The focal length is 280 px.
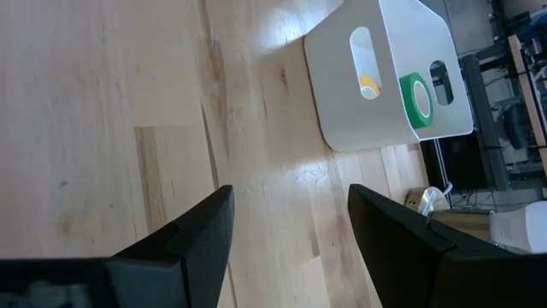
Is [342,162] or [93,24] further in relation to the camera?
[342,162]

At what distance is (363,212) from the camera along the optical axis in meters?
0.09

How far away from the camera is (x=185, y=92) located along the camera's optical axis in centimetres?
17.8

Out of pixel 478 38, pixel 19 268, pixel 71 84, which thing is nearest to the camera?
pixel 19 268

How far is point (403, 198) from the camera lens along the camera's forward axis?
35.6 cm

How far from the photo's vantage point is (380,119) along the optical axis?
8.39 inches

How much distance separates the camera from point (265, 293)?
0.19 meters

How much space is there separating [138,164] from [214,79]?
0.259 ft

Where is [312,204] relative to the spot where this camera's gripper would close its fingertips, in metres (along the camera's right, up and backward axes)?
(0.024, -0.025, -0.129)

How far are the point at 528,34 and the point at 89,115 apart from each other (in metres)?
3.76

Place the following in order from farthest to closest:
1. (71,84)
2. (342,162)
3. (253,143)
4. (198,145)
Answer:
(342,162), (253,143), (198,145), (71,84)

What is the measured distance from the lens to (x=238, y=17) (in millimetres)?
221

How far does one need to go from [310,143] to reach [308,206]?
57 mm

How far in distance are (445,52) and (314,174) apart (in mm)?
246

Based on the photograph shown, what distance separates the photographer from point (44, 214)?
122 mm

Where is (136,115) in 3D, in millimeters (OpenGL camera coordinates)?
(-76, 22, -155)

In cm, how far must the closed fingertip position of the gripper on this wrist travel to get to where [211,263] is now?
4.5

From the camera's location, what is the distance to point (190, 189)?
0.17 meters

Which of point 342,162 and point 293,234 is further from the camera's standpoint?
point 342,162

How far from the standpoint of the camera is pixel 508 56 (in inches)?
93.72

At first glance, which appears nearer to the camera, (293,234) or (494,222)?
(293,234)

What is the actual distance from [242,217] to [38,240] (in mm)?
107

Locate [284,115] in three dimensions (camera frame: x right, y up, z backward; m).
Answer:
(0.011, 0.033, -0.235)

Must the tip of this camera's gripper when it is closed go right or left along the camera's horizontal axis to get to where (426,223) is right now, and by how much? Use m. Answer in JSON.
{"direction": "right", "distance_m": 0.030}

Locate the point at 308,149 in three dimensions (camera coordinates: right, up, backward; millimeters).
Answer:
(32, 4, -247)

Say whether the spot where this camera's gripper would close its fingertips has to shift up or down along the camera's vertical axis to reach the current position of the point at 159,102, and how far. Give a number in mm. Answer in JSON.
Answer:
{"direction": "up", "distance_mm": 49}

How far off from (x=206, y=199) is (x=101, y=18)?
132 millimetres
